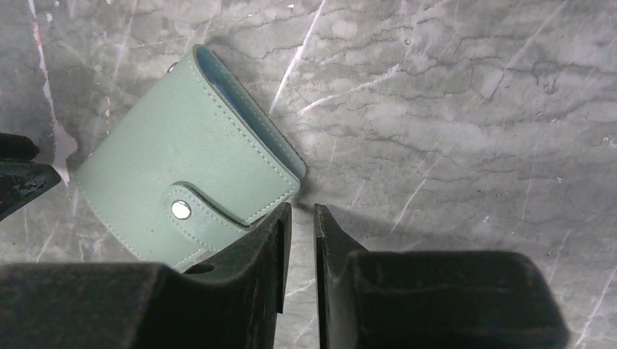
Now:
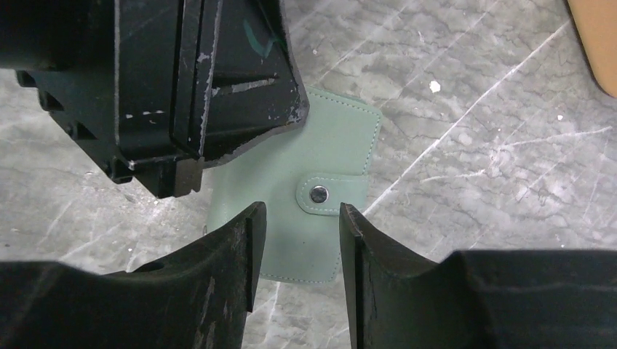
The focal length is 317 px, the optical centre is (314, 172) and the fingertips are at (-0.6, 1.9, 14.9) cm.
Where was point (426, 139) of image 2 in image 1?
[283, 52]
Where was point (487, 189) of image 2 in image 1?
[416, 94]
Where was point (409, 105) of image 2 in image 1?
[240, 14]
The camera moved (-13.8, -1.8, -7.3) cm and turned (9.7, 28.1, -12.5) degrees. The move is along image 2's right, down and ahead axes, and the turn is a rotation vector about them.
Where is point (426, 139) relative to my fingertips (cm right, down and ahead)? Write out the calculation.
Same point in image 1: (283, 52)
Lens distortion: small
Corrected for the turn = (283, 52) rotated by (-9.7, -28.1, 12.5) degrees = (138, 74)
Shift in x = 138 − 426 = -288 px
Pixels from centre = 138 − 314 = -176 px
Depth = (focal length × move right − pixels from centre × move ahead) ÷ shift = (317 × (-13.8) − (-176) × (-7.3)) ÷ (-288) = (-4374.6 − 1284.8) ÷ (-288) = -5659.4 ÷ (-288) = 19.7 cm
Right of the camera = (x − centre x) × depth ÷ focal length = (426 − 314) × 19.7 ÷ 317 = 7.0 cm
Down from the camera = (y − centre y) × depth ÷ focal length = (139 − 172) × 19.7 ÷ 317 = -2.1 cm
From the fingertips = (right, down, depth) − fingertips = (7.0, -2.1, 19.7) − (-0.6, 1.9, 14.9) = (7.6, -4.0, 4.8) cm
Between the fingers? no
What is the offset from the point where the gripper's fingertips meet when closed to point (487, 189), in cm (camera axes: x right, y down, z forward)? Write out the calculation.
Same point in image 1: (416, 94)
Lens distortion: small
Corrected for the turn = (416, 94) rotated by (-9.7, -28.1, 12.5) degrees = (265, 157)
Shift in x = 265 − 487 = -222 px
Pixels from centre = 265 − 314 = -49 px
Depth = (focal length × move right − pixels from centre × move ahead) ÷ shift = (317 × (-13.8) − (-49) × (-7.3)) ÷ (-222) = (-4374.6 − 357.7) ÷ (-222) = -4732.3 ÷ (-222) = 21.3 cm
Right of the camera ≈ 11.8 cm
Down from the camera ≈ 1.1 cm
From the fingertips = (right, down, depth) − fingertips = (11.8, 1.1, 21.3) − (-0.6, 1.9, 14.9) = (12.4, -0.8, 6.4) cm
Between the fingers? no
